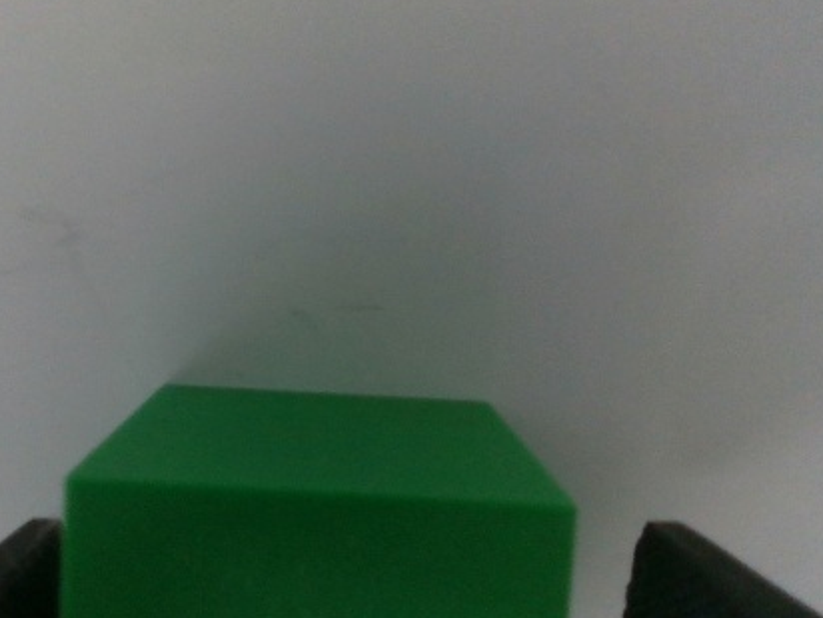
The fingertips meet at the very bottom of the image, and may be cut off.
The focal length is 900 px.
Report the green cube at (322, 547)'s offset above or below the gripper's aim line in the end effector's frame. -> 2.3 cm up
Tell me the sideways distance I'd have to cover to line up with the green cube at (322, 547). -> 0.4 cm left
